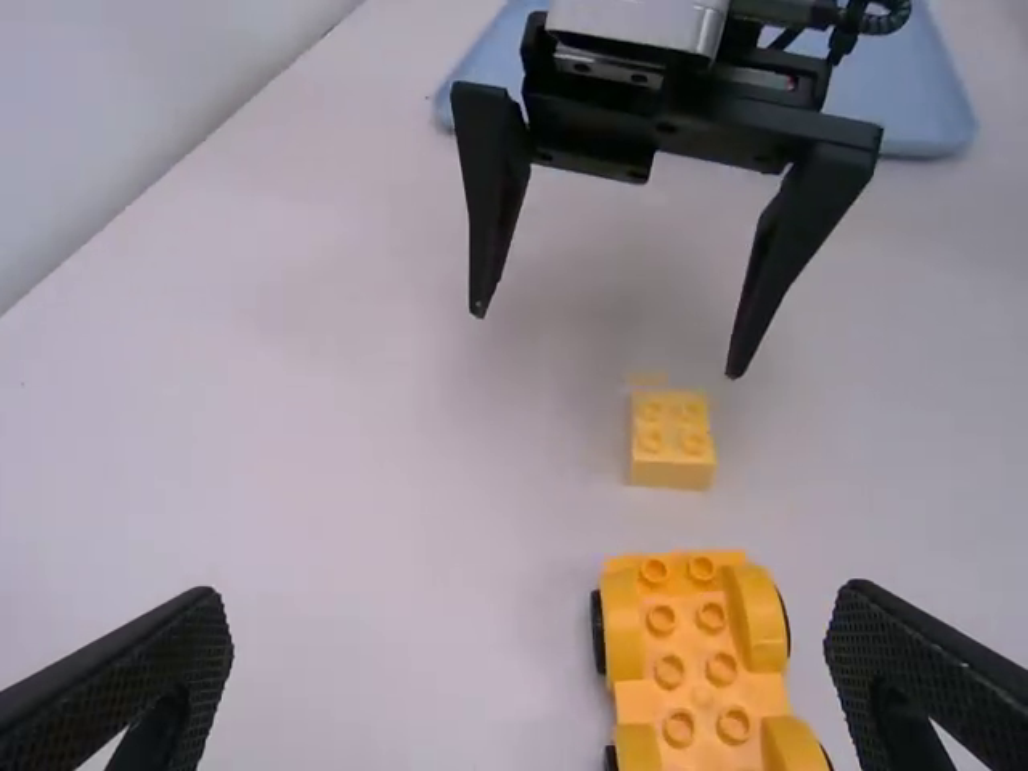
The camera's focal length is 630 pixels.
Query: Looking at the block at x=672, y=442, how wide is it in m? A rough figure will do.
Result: 0.03m.
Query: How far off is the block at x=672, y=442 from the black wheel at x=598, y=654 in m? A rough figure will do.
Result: 0.09m.
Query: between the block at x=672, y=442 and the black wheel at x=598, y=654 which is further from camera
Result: The block.
